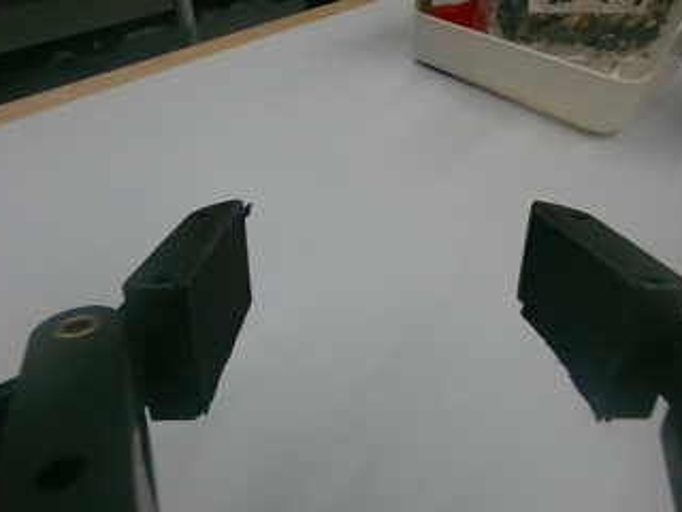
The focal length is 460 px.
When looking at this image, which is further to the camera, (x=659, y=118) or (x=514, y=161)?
(x=659, y=118)

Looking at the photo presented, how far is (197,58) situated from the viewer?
1.521ft

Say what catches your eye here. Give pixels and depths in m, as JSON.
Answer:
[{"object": "tray", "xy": [548, 73], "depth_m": 0.369}]

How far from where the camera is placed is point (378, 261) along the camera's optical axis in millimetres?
273

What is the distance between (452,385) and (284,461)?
0.276 ft

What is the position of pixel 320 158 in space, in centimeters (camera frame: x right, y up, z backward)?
(-1.5, 7.2, -34.6)

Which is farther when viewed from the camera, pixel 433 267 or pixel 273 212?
pixel 273 212

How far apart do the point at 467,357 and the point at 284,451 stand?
9.8 centimetres

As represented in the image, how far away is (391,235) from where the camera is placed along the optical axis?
28.8 centimetres

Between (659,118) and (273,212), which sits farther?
(659,118)

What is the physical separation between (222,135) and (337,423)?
0.25 m

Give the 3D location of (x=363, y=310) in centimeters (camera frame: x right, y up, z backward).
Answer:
(1.2, -2.9, -24.7)

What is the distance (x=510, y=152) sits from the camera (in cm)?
35.9

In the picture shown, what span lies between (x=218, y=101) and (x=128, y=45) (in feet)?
6.49

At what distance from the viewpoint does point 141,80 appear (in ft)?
1.40

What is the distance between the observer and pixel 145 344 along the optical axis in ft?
0.26

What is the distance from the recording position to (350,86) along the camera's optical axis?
43.1cm

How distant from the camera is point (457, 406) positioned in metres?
0.21
